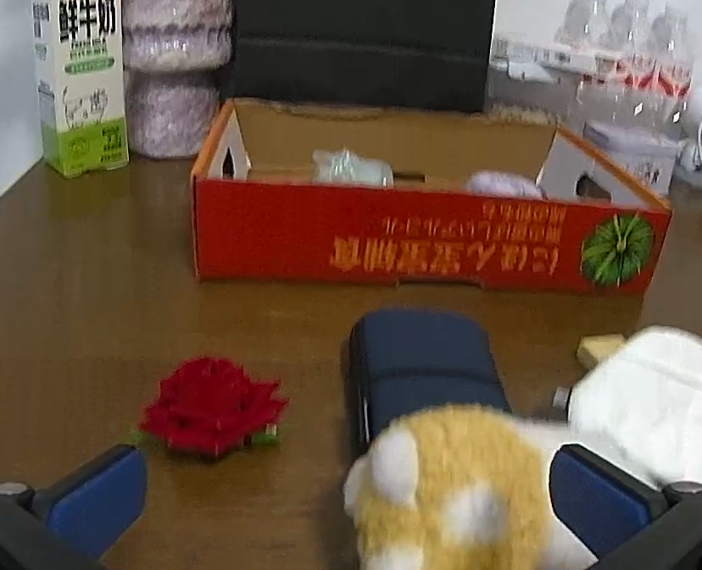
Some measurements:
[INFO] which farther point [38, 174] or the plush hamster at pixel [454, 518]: Point [38, 174]
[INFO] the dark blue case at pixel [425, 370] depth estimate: 28.8cm
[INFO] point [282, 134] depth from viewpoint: 57.9cm
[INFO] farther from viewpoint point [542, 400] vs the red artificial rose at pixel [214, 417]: Point [542, 400]
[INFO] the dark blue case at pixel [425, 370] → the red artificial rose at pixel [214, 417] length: 9.8cm
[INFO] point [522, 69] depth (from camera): 60.7cm
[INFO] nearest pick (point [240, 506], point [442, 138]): Point [240, 506]
